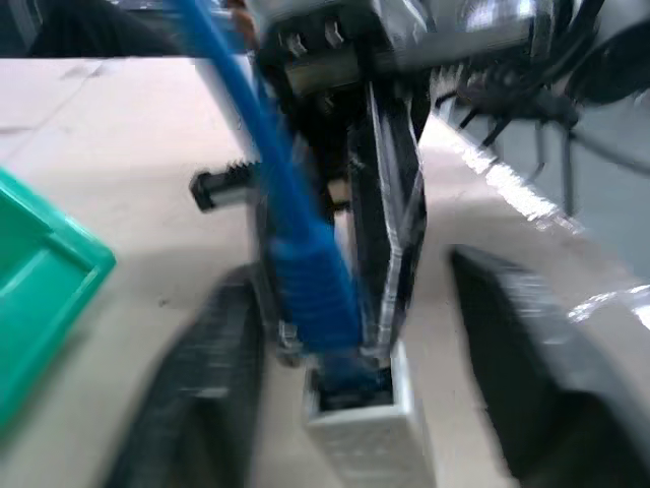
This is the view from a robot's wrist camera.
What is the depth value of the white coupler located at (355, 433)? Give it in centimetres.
7.9
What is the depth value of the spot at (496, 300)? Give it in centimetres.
7.5
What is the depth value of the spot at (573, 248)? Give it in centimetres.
22.5
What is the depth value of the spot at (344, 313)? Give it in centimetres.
6.5
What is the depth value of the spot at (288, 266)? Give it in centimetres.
6.0
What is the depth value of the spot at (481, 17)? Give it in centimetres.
10.2
